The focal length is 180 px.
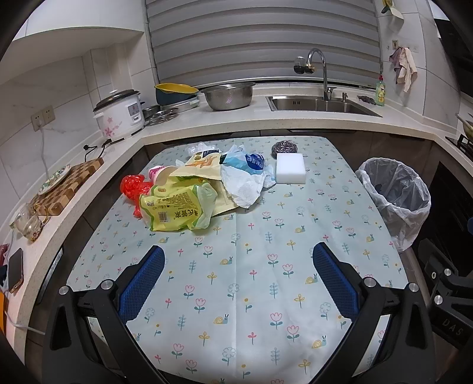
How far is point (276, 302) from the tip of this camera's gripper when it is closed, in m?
0.15

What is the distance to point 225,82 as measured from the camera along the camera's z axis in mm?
1058

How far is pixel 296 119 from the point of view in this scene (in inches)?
23.91

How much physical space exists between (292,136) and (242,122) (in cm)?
19.2

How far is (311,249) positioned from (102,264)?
410 mm

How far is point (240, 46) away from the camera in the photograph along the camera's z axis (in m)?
0.90

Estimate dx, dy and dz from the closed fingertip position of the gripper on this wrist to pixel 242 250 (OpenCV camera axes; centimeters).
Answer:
(1.0, 6.2, 15.9)

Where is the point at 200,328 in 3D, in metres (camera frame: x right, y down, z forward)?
(-0.050, 0.185, 0.192)

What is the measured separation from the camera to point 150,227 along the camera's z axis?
35.6 cm

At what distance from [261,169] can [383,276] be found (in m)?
0.34

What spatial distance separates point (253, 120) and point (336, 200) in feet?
1.39

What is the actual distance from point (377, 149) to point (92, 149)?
1.48m

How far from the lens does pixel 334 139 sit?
64.5 cm

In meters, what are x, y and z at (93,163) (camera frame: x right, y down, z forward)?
(-0.517, -0.102, 0.499)

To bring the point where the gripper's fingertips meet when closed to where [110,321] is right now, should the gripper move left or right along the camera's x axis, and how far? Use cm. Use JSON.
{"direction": "left", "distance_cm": 4.8}

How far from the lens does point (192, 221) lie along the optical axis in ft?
1.10

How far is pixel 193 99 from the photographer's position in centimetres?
97.4

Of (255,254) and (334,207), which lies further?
(334,207)

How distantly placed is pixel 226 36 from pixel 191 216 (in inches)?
45.79

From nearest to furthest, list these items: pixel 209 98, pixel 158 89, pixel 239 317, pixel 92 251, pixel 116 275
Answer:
pixel 239 317 < pixel 116 275 < pixel 92 251 < pixel 209 98 < pixel 158 89

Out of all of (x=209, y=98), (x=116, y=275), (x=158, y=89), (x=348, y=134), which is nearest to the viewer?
(x=116, y=275)

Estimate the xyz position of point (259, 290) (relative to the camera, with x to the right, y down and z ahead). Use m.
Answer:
(0.032, 0.140, 0.229)

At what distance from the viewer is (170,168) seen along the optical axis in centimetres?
46.8

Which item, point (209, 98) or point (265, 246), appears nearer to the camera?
point (265, 246)

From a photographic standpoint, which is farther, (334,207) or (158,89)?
(158,89)

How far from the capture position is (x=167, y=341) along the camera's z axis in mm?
174

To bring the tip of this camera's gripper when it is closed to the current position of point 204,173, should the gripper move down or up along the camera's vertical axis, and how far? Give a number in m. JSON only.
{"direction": "up", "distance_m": 0.070}
